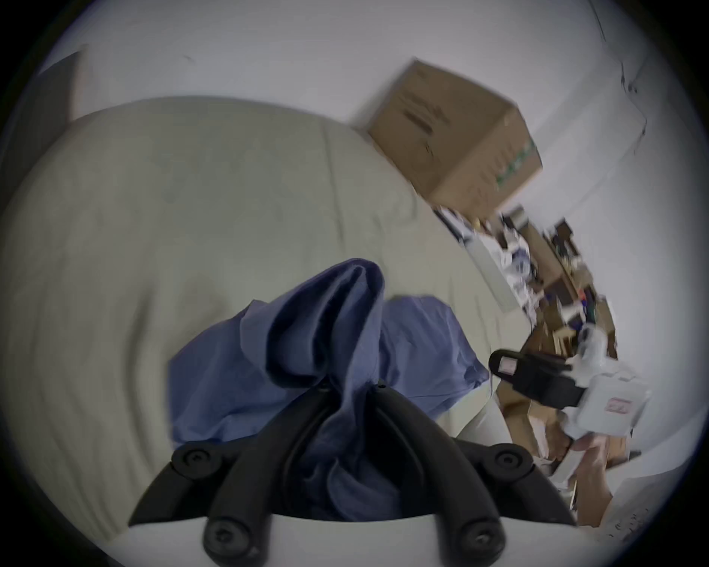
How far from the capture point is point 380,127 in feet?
2.767

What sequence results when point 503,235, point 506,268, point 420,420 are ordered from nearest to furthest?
point 420,420 < point 506,268 < point 503,235

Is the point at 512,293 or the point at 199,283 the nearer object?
the point at 199,283

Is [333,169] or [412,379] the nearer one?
[412,379]

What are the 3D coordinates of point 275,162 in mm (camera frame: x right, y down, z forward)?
(-176, -270, 404)

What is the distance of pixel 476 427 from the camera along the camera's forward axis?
30.4cm

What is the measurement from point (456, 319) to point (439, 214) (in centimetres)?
45.5

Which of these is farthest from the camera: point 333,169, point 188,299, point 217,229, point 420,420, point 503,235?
point 503,235

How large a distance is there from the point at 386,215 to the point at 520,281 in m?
0.587

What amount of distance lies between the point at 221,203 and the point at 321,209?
0.182 metres

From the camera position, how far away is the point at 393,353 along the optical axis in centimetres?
26.9

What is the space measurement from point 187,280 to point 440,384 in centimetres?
36.8

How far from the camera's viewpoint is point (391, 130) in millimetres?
788

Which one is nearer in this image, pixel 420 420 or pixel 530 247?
pixel 420 420

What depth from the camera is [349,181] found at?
0.505 m

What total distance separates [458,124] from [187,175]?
78.6 cm

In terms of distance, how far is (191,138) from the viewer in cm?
32.1

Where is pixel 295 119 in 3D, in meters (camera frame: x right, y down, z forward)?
(-0.221, -0.610, 0.622)

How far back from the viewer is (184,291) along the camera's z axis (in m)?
0.192

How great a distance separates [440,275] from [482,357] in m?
0.212

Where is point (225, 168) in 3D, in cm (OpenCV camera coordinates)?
(-24.7, -22.1, 32.3)

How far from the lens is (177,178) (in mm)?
256

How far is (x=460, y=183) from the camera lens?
65.6 centimetres
